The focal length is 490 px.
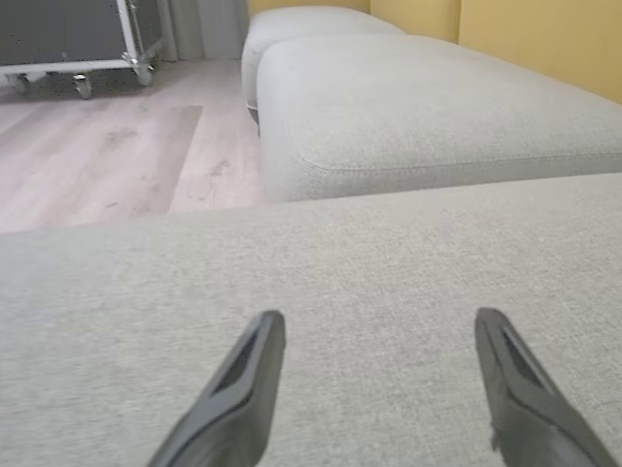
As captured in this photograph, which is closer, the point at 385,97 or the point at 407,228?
the point at 407,228

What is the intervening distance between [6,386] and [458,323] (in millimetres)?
187

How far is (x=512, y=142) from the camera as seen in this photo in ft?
1.923

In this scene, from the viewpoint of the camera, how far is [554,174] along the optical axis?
0.581 m

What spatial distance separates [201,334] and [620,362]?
7.02 inches

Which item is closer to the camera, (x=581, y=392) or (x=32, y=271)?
(x=581, y=392)

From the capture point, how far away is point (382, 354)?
0.647 feet

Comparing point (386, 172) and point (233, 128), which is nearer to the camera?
point (386, 172)

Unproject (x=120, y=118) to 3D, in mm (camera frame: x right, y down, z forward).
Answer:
(-765, -461, 2149)

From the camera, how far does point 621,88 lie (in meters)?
0.804

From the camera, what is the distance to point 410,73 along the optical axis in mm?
851

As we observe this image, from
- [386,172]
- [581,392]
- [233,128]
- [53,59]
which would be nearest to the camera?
[581,392]

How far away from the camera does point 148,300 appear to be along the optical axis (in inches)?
9.82

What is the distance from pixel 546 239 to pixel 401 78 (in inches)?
23.27

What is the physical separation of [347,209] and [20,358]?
21.5cm

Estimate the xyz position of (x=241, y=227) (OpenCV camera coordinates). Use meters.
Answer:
(-0.044, -0.003, 0.332)

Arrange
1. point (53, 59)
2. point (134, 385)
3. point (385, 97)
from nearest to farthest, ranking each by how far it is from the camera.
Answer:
point (134, 385) < point (385, 97) < point (53, 59)

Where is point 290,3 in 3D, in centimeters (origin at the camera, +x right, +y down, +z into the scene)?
(-9.2, -115.9, 262.8)

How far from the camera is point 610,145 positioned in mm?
587

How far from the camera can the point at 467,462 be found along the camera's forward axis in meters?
0.149

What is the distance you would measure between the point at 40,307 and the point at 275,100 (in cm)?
72.4

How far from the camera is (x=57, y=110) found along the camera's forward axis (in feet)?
7.507

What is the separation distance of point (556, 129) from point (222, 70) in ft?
8.943
